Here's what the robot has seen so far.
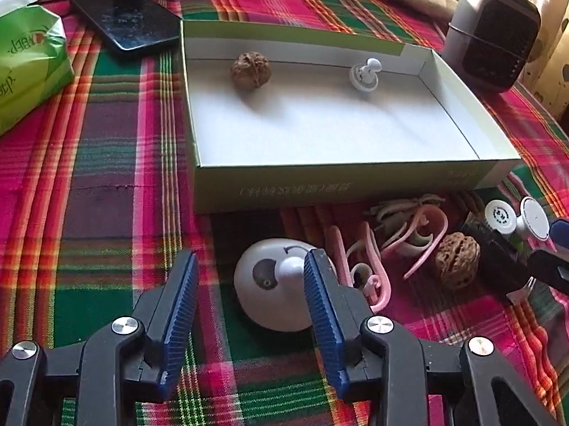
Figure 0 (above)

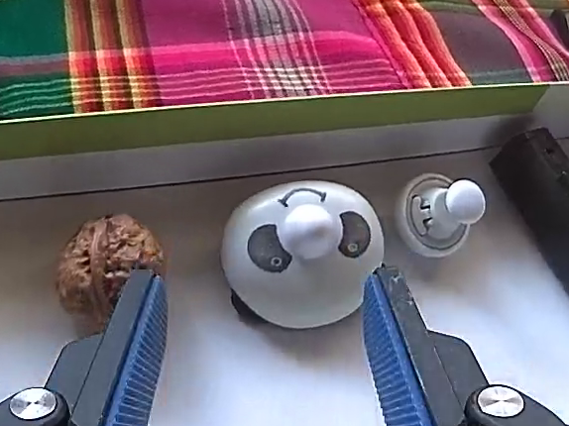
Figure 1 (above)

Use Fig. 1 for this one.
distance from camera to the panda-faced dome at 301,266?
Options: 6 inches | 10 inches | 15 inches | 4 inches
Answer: 6 inches
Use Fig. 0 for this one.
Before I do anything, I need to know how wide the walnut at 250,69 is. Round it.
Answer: 1 inch
